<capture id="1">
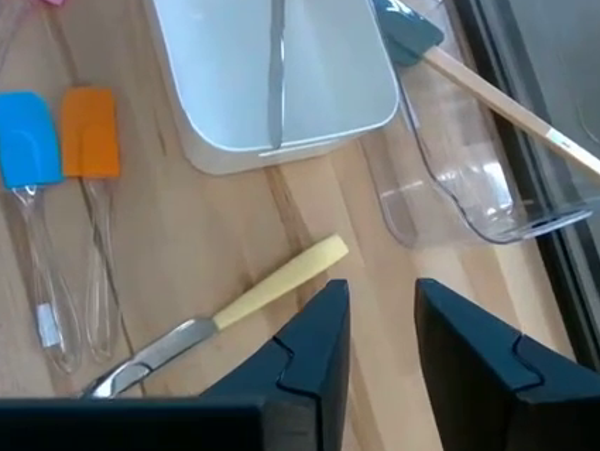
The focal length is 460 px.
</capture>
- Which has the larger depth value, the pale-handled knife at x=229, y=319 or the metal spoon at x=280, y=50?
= metal spoon
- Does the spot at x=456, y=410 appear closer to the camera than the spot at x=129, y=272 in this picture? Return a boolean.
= True
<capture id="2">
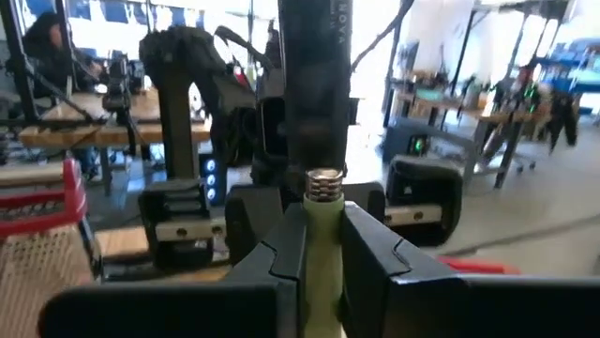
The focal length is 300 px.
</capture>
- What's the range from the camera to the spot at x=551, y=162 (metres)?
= 4.21
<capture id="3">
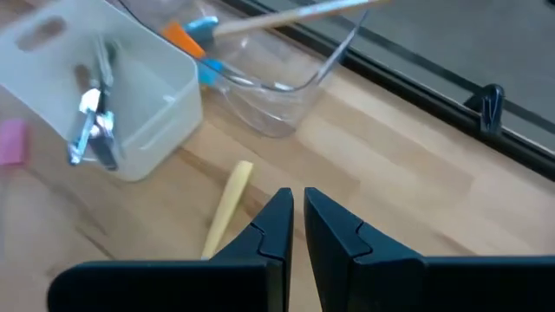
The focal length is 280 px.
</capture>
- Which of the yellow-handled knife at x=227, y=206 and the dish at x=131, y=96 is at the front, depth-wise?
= yellow-handled knife
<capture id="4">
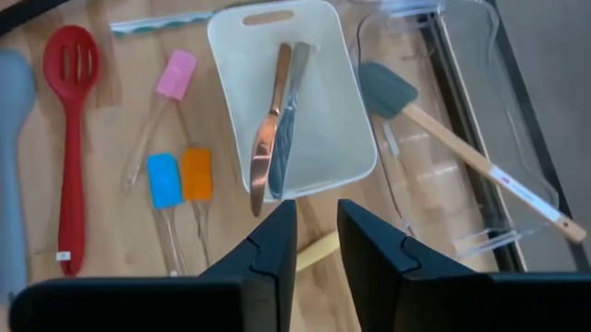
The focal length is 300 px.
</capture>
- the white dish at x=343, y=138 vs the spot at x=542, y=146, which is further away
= spot at x=542, y=146
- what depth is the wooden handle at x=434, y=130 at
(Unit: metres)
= 0.35
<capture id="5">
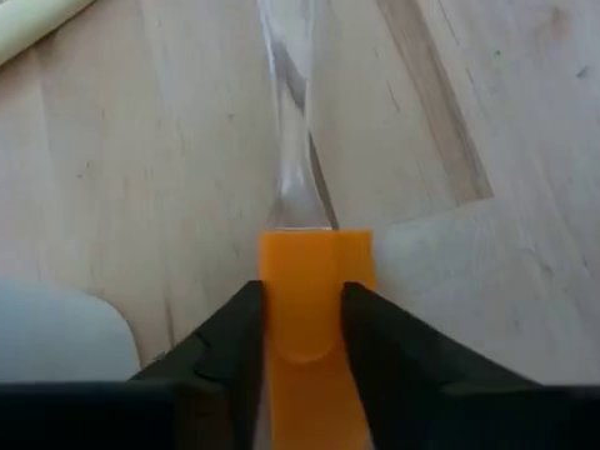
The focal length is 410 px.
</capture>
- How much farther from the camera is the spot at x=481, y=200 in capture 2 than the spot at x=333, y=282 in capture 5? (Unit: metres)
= 2.83
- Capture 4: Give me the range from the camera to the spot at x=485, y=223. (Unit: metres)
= 0.40
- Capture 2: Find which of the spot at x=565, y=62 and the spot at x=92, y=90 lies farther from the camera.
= spot at x=565, y=62
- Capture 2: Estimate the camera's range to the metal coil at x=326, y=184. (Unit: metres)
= 0.10
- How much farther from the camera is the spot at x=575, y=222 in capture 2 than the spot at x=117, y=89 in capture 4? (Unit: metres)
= 2.28
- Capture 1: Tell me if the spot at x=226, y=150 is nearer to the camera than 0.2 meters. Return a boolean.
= False
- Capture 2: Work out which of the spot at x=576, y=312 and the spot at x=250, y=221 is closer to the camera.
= spot at x=576, y=312
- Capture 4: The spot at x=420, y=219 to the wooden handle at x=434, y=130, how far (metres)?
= 0.12
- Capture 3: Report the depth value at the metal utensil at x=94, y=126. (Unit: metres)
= 0.25
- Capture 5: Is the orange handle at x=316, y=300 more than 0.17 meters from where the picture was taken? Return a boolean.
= False
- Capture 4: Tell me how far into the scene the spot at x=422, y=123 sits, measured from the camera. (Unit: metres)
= 0.36
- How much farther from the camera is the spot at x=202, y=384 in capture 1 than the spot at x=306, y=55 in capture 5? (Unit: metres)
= 0.19
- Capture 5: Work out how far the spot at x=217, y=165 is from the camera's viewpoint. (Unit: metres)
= 0.12
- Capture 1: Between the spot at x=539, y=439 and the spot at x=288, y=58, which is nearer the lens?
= spot at x=539, y=439
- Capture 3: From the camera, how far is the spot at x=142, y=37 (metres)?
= 0.32
